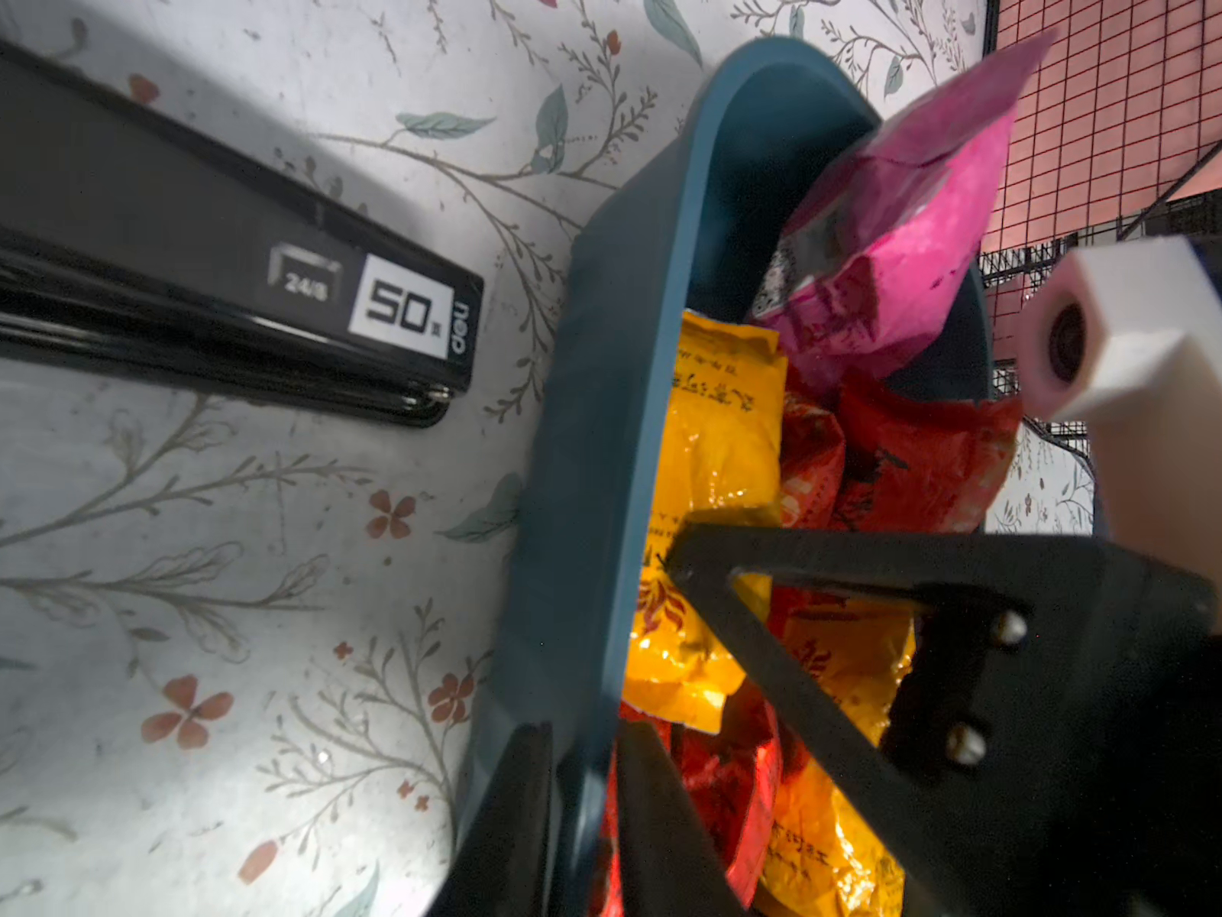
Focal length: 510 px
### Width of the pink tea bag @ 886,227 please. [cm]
4.0 cm.

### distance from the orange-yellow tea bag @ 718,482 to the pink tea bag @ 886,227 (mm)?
68 mm.

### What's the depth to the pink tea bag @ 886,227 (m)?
0.120 m.

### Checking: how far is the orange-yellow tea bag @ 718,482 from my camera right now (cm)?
13.3 cm.

